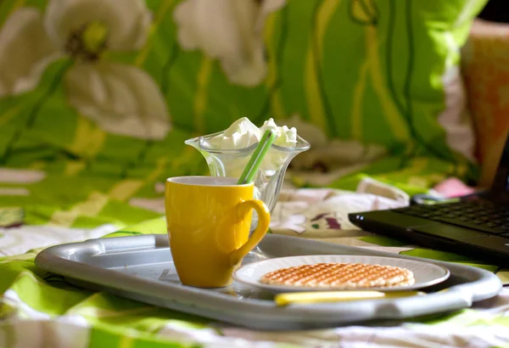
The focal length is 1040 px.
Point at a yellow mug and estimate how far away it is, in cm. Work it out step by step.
Pixel: (211, 227)
Endpoints: (206, 287), (215, 176)
Apparent size = √((215 − 206)² + (287 − 176)²) = 111 px
True size ≈ 10.5 cm
Depth = focal length × true size ÷ apparent size = 1040 × 10.5 ÷ 111 = 98.4 cm
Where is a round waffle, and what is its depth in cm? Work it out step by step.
Pixel: (340, 275)
Endpoints: (262, 277), (413, 277)
Apparent size = 413 − 262 = 151 px
True size ≈ 13.7 cm
Depth = focal length × true size ÷ apparent size = 1040 × 13.7 ÷ 151 = 94.4 cm
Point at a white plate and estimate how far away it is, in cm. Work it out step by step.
Pixel: (277, 263)
Endpoints: (235, 272), (447, 270)
Apparent size = √((447 − 235)² + (272 − 270)²) = 212 px
True size ≈ 20.1 cm
Depth = focal length × true size ÷ apparent size = 1040 × 20.1 ÷ 212 = 98.6 cm
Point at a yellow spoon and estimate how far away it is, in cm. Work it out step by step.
Pixel: (338, 296)
Endpoints: (274, 300), (425, 293)
Apparent size = √((425 − 274)² + (300 − 293)²) = 151 px
True size ≈ 12.9 cm
Depth = focal length × true size ÷ apparent size = 1040 × 12.9 ÷ 151 = 88.8 cm
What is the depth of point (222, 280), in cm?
100.2
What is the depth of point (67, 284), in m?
1.019
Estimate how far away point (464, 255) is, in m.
1.170
